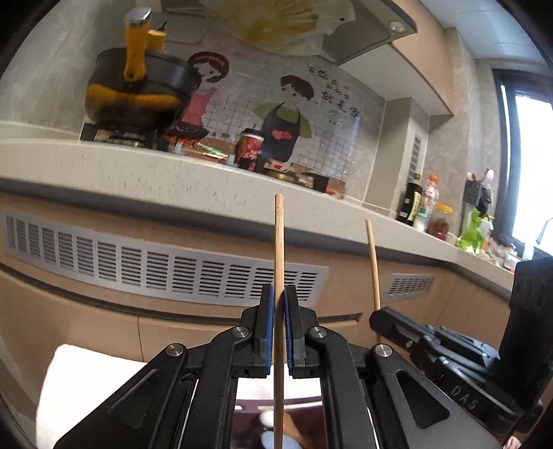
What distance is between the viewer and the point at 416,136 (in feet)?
2.735

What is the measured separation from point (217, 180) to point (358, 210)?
20.4 centimetres

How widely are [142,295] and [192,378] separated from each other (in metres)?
0.240

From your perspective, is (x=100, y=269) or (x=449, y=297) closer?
(x=100, y=269)

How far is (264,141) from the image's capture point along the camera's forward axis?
0.790 m

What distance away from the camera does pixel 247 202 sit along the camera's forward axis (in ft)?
0.777

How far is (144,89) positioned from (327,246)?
0.457 m

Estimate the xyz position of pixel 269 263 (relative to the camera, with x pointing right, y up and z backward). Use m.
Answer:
(-0.011, -0.042, -0.299)

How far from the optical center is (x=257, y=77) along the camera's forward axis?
690 mm

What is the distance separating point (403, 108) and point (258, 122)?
2.494 ft

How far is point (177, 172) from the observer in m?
0.198

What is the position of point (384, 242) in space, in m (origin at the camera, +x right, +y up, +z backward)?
(0.191, -0.016, -0.344)

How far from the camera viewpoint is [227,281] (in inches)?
11.16

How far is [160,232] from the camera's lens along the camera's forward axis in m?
0.232

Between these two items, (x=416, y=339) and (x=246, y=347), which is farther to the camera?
(x=416, y=339)

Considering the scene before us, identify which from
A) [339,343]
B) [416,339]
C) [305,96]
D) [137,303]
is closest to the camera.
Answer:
[339,343]

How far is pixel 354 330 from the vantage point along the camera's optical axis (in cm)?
43.4

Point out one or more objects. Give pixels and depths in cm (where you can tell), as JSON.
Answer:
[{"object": "maroon utensil bin", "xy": [249, 414], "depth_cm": 16.6}, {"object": "wooden chopstick", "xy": [278, 242]}, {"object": "metal vent", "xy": [156, 269], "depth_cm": 24.1}, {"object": "white towel", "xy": [86, 380]}]
